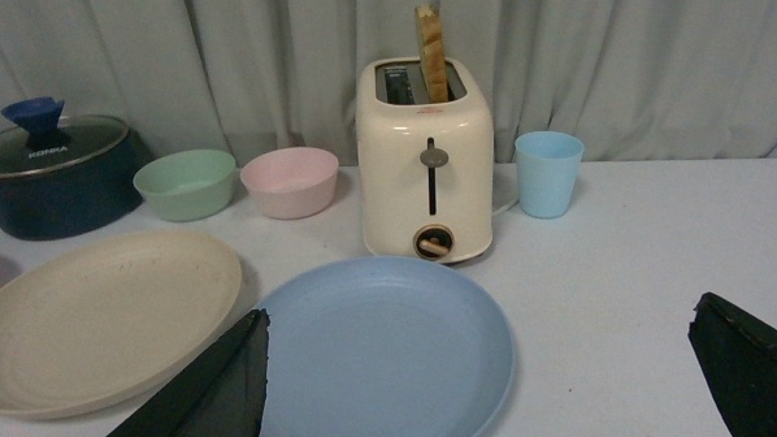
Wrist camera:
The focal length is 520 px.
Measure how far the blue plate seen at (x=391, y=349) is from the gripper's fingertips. roughly 13.7 in
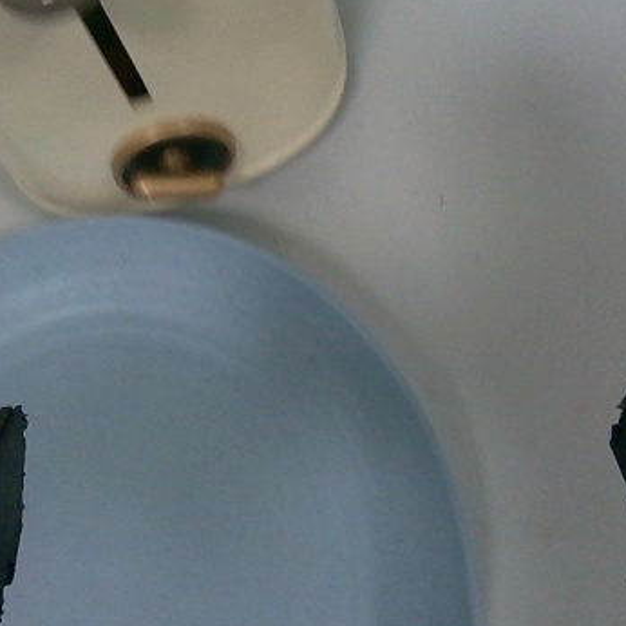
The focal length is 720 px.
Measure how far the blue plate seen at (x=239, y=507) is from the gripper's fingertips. roughly 5.1 in
